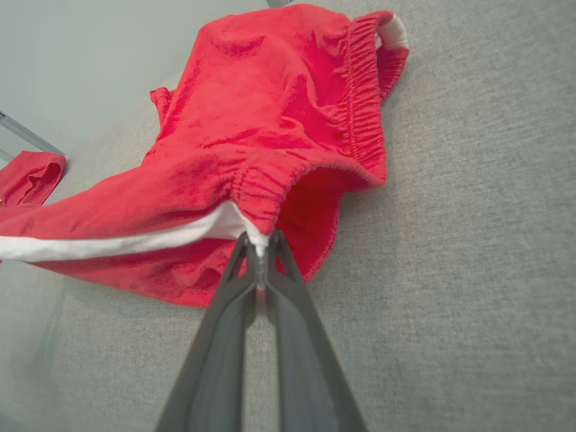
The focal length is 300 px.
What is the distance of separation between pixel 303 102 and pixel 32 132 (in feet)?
3.981

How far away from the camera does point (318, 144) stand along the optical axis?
17.7cm

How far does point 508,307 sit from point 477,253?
0.072 ft

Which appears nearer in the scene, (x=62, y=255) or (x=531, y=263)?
(x=531, y=263)

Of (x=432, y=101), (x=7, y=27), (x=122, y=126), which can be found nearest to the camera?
(x=432, y=101)

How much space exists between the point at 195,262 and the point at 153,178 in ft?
0.167

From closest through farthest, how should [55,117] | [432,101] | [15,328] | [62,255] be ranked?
[62,255] < [432,101] < [15,328] < [55,117]

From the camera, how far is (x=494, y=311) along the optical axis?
117mm

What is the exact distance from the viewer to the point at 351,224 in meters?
0.158

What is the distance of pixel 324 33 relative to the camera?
182 millimetres

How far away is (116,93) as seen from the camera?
2.657ft

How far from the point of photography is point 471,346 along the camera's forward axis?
0.382ft

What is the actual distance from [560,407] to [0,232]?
28.4cm

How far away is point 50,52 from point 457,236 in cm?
101.1

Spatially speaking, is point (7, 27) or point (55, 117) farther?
point (55, 117)

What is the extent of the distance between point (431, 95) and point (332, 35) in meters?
0.066

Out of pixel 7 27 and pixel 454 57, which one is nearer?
pixel 454 57

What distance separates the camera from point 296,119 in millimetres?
189

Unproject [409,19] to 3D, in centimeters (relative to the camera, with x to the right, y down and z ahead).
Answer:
(8.4, -13.7, 21.4)

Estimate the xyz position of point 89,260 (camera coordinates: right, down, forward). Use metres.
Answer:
(-0.117, 0.026, 0.160)

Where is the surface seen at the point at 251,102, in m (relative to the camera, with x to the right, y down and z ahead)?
(-0.028, -0.087, 0.225)

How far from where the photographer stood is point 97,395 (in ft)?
0.636

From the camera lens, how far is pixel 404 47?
0.178m
